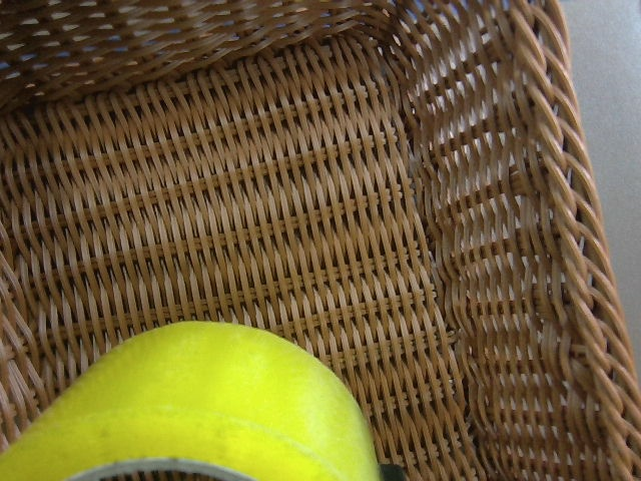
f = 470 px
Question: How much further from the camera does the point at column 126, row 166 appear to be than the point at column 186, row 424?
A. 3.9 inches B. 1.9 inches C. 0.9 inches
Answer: A

